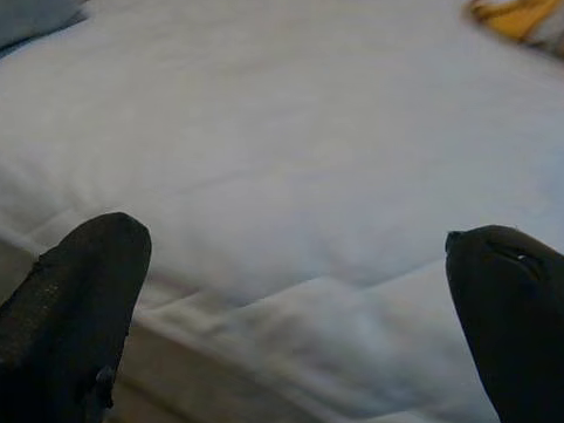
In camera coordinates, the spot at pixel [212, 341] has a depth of 40.9 centimetres.
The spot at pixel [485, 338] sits 8.7 centimetres from the camera.
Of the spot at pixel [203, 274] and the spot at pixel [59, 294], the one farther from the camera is the spot at pixel [203, 274].
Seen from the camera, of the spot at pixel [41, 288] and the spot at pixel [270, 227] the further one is the spot at pixel [270, 227].
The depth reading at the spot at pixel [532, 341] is 7.5 centimetres.
